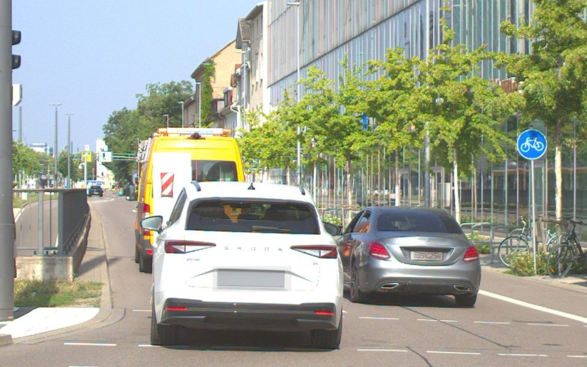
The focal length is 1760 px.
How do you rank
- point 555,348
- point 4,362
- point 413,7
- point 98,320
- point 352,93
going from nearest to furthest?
point 4,362, point 555,348, point 98,320, point 352,93, point 413,7

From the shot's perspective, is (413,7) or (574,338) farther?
(413,7)

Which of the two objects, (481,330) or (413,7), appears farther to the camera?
(413,7)

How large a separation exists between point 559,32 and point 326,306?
20.8 m

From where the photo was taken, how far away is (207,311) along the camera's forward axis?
51.4ft

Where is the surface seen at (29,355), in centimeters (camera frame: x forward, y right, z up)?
(1610, -243, -157)

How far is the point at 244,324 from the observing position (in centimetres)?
1572

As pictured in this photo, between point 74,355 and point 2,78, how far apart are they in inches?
160

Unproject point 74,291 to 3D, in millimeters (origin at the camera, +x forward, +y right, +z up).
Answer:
(23964, -2998, -1471)

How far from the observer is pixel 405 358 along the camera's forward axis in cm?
1672

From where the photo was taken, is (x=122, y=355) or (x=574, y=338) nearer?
(x=122, y=355)

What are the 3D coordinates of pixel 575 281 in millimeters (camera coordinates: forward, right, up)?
(33751, 5424, -1878)

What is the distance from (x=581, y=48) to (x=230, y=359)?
21467mm

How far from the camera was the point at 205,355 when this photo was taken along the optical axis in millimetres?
16478

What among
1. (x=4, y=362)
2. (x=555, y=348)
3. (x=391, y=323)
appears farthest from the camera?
(x=391, y=323)

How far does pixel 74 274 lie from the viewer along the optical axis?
2598cm

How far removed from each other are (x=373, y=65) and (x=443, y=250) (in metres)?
41.8

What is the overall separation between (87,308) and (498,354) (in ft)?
23.0

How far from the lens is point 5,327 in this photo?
61.7 ft

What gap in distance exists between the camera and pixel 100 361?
15.9 m

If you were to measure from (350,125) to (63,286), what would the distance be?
136 ft

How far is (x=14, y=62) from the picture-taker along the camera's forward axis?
62.1ft

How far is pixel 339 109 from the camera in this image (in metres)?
65.4
